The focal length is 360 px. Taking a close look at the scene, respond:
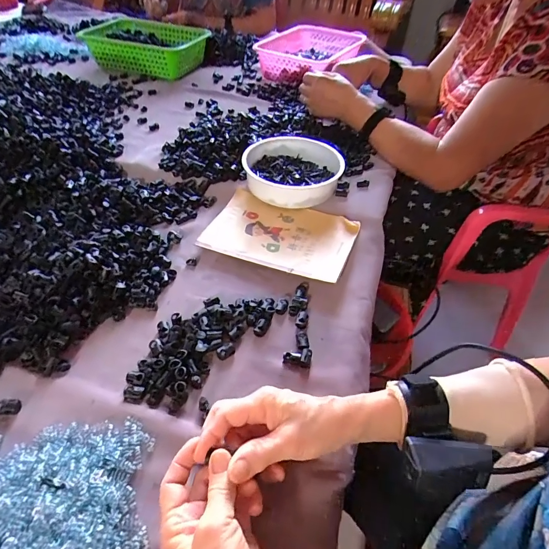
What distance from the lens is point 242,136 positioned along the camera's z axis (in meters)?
0.655

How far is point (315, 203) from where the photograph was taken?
57.1cm

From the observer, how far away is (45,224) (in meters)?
0.498

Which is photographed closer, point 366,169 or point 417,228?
point 366,169

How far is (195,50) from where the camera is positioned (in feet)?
3.149

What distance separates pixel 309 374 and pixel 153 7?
1237mm

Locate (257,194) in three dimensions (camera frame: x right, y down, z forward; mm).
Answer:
(-26, -126, 569)

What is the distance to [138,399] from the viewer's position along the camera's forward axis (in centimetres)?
36.3

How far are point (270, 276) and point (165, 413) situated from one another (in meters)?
0.210

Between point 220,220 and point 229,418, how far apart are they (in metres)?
0.332

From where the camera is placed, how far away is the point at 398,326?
2.210 feet

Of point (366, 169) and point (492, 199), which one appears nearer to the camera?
point (366, 169)

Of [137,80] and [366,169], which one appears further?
[137,80]

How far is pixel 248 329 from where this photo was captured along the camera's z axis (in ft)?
1.406

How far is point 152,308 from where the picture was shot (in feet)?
1.461

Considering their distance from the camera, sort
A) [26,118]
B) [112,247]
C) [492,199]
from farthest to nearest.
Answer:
[492,199] > [26,118] > [112,247]

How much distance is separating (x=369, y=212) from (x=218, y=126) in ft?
1.080

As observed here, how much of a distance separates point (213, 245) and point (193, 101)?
0.490 metres

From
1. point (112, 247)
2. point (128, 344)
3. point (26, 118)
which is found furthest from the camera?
point (26, 118)

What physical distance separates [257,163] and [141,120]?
31.7cm

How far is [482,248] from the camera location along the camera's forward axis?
0.752m

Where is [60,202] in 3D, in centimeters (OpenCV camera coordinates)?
(-31.1, -10.5, 52.6)

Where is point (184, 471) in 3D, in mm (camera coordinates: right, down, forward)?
(-73, 160, 293)
